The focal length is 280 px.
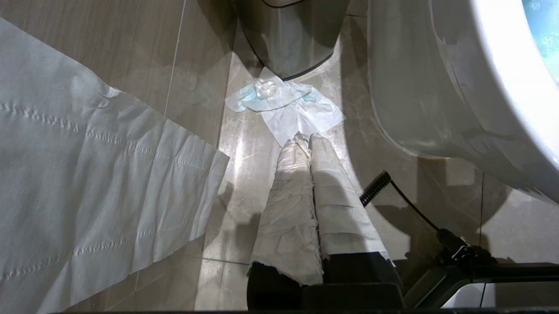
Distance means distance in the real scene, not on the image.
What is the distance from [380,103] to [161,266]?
21.86 inches

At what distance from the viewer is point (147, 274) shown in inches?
15.36

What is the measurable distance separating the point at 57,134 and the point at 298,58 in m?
0.524

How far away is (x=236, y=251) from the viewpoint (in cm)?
61.0

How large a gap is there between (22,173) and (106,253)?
6.9cm

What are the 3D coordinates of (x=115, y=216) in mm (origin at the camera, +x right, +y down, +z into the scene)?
(-87, 31, 151)

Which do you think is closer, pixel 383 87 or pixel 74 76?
pixel 74 76

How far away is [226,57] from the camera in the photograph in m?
0.632

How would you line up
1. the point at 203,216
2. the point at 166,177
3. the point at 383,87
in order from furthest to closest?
1. the point at 383,87
2. the point at 203,216
3. the point at 166,177

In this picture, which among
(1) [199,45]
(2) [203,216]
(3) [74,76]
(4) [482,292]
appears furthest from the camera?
(1) [199,45]

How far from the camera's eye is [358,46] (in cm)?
68.4

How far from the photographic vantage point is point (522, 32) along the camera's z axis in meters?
0.236

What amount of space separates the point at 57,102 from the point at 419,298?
470mm

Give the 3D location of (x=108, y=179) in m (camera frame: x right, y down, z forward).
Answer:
(-0.085, 0.010, 0.140)

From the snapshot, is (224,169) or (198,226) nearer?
(198,226)

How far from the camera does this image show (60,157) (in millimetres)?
110

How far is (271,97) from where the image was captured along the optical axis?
64.8cm

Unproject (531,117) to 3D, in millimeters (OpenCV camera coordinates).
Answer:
(208, -34, 224)

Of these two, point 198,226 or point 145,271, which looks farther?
point 145,271

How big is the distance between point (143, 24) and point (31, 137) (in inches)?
10.70

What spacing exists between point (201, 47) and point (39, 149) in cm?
43.3

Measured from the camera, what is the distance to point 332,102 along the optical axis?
66.2cm

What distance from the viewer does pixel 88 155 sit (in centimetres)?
12.5
